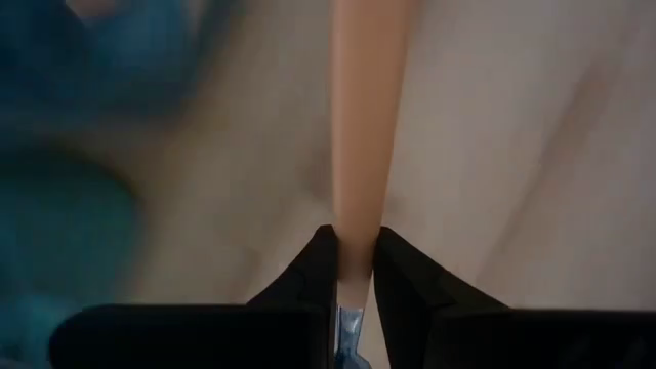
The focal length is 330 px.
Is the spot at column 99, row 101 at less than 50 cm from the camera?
yes
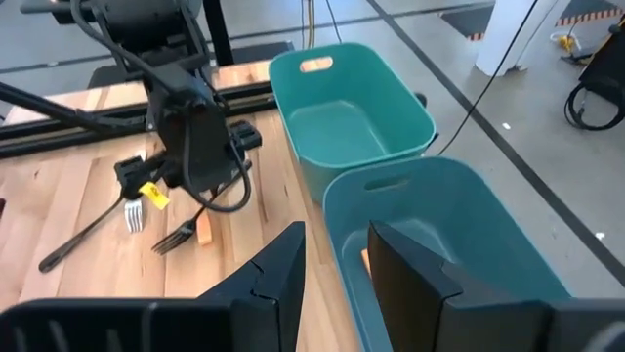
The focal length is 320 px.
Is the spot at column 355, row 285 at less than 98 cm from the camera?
yes
